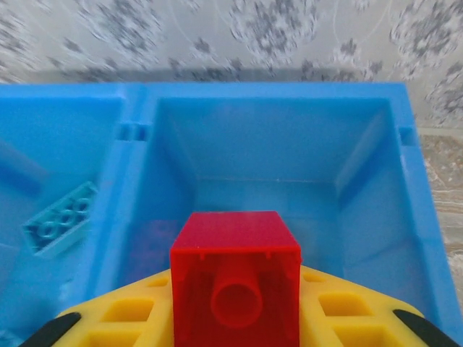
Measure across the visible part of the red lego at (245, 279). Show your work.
Real size ≈ 3.0 cm
Endpoints: (172, 279), (299, 279)
Size in pixels = 299 - 172 = 127 px
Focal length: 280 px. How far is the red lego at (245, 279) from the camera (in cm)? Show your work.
Depth = focal length · real size / size in pixels = 280 · 3.0 / 127 = 6.6 cm
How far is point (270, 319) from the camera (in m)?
0.069
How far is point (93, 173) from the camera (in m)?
0.263
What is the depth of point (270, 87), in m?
0.164
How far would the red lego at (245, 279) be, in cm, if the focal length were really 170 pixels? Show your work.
Depth = focal length · real size / size in pixels = 170 · 3.0 / 127 = 4.0 cm
